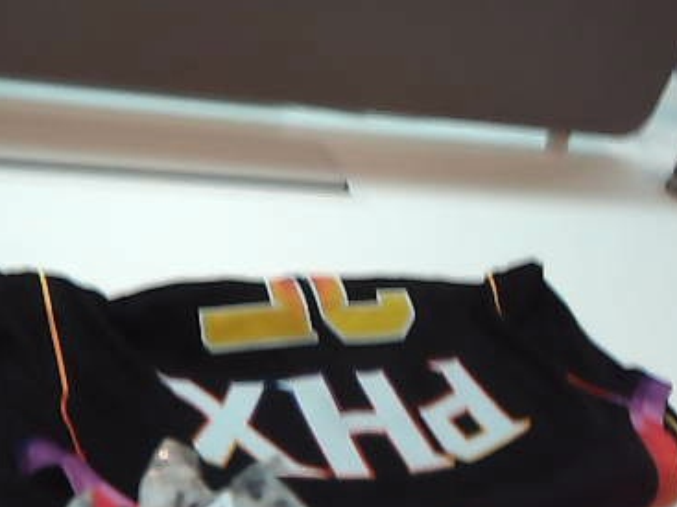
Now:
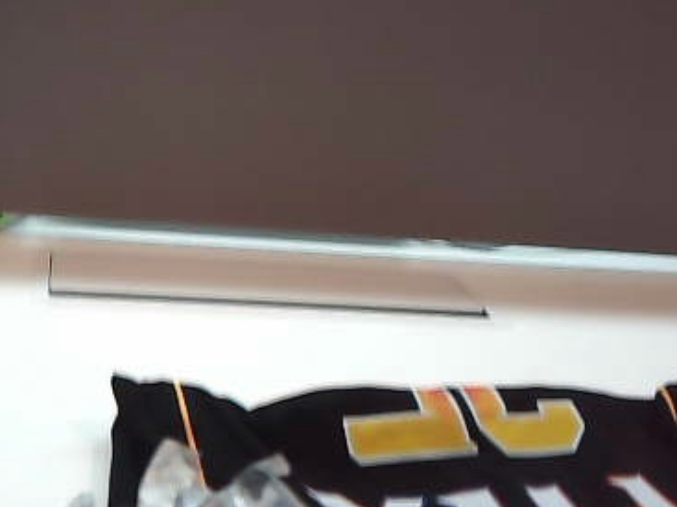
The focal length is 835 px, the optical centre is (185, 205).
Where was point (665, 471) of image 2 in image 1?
[479, 355]
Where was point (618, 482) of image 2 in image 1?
[437, 366]
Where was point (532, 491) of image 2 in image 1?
[360, 376]
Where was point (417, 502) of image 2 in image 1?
[259, 387]
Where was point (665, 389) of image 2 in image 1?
[492, 278]
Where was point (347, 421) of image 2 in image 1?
[202, 311]
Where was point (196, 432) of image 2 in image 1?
[60, 328]
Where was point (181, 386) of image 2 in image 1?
[46, 276]
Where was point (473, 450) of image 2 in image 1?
[313, 339]
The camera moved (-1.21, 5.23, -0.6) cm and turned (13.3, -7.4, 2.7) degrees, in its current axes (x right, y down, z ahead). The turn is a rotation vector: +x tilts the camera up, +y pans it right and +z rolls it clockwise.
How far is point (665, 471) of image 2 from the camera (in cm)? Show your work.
In image 1: (479, 355)
Lens distortion: small
With the camera's turn undone = (479, 355) rotated by (-13.3, 7.4, -2.7) degrees = (647, 565)
Shift in y = 565 - 471 = 94 px
Pixels from centre = 565 - 205 = 360 px
Depth = (focal length × move down - pixels from centre × move ahead) / shift = (835 × 5.23 - 360 × (-0.6)) / 94 = (4367.05 - (-216)) / 94 = 4583.05 / 94 = 48.8 cm
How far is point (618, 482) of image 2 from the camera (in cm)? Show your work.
In image 1: (437, 366)
Lens distortion: small
With the camera's turn undone = (437, 366) rotated by (-13.3, 7.4, -2.7) degrees = (599, 579)
Shift in y = 579 - 482 = 97 px
Pixels from centre = 579 - 205 = 374 px
Depth = (focal length × move down - pixels from centre × move ahead) / shift = (835 × 5.23 - 374 × (-0.6)) / 97 = (4367.05 - (-224.4)) / 97 = 4591.45 / 97 = 47.3 cm
